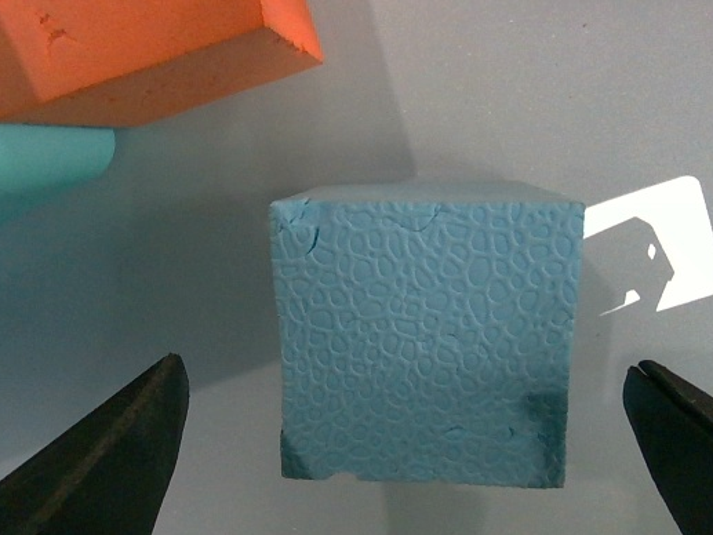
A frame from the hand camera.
Need to align with the orange cube at [117, 7]: what's my horizontal and vertical correction?
left by 5.4 centimetres / up by 5.9 centimetres
Please estimate how far the orange cube at [117, 7] lies ahead of the gripper tips along its pointing axis.
3.8 centimetres
